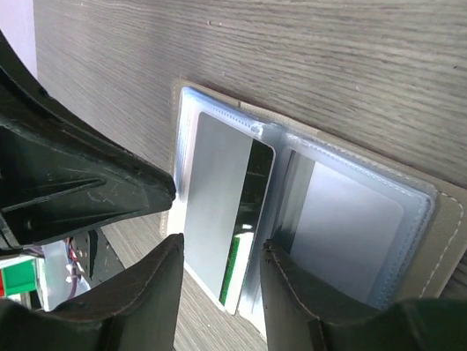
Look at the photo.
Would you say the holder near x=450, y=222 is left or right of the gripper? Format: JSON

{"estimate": "right"}

